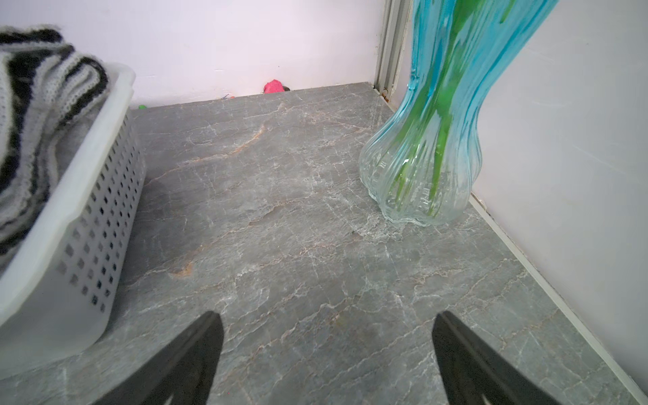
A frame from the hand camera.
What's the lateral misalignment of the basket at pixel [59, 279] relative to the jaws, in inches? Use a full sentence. The lateral offset of the basket at pixel [59, 279] from the gripper fingertips is 6.0 in to the left.
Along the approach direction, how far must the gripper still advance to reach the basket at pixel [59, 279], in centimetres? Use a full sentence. The remaining forward travel before the fingers are even with the basket at pixel [59, 279] is 3.3 cm.
